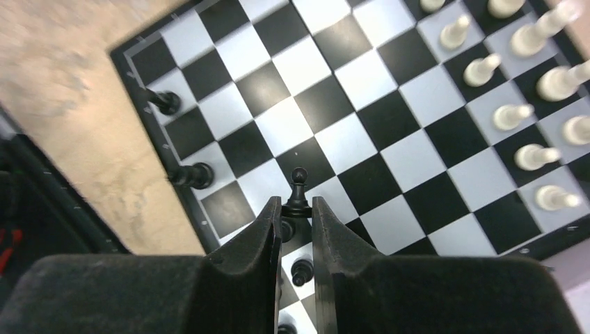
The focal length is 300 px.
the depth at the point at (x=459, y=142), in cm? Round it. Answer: 20
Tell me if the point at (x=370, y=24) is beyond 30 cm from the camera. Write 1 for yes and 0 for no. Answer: 0
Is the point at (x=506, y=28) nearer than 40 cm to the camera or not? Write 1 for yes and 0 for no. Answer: 1
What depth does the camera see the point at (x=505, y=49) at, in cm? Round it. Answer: 19
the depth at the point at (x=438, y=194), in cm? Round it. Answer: 20
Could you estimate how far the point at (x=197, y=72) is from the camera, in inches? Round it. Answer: 9
